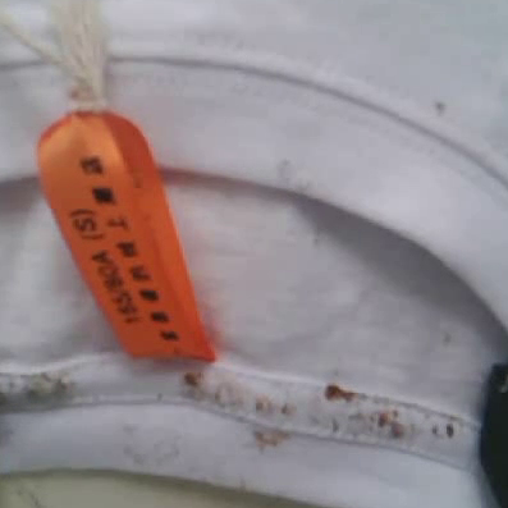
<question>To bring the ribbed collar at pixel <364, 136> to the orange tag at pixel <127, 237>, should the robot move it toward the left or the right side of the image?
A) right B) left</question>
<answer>B)</answer>
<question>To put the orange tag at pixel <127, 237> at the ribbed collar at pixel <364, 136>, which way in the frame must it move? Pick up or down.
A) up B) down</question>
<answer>A)</answer>
